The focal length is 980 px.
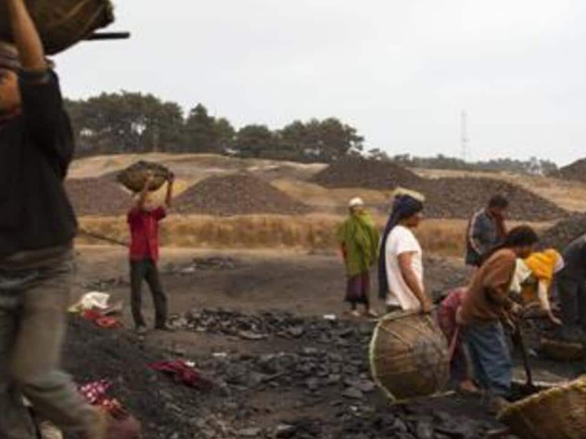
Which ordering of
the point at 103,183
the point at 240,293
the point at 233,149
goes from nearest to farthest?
the point at 240,293 → the point at 103,183 → the point at 233,149

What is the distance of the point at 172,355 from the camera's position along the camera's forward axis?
11126 mm

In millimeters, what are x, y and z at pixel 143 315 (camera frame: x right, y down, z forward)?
(-2272, 1457, 14953)

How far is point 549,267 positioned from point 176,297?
836cm

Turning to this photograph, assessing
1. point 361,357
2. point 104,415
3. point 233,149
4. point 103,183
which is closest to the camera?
point 104,415

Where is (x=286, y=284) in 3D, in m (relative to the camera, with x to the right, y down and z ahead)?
(-0.13, 1.26, 18.89)

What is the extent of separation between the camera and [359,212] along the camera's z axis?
46.7 ft

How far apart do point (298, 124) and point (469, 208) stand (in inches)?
1350

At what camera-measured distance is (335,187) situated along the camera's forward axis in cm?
4152

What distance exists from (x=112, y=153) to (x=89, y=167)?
12.3 metres

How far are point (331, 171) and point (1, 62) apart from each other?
129ft

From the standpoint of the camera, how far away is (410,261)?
336 inches

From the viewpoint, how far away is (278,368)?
10.6m

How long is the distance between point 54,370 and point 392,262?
484 centimetres

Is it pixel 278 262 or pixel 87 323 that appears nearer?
pixel 87 323

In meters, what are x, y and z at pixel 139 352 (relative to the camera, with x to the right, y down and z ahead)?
(-1.49, 1.29, 9.61)

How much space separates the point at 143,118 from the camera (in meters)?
64.4

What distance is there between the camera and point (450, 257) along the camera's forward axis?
27655 millimetres

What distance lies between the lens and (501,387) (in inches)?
332

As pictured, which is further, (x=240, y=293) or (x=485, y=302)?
(x=240, y=293)

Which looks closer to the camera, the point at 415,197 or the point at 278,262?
the point at 415,197

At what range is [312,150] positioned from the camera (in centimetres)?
6761

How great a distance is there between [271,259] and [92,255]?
16.5ft
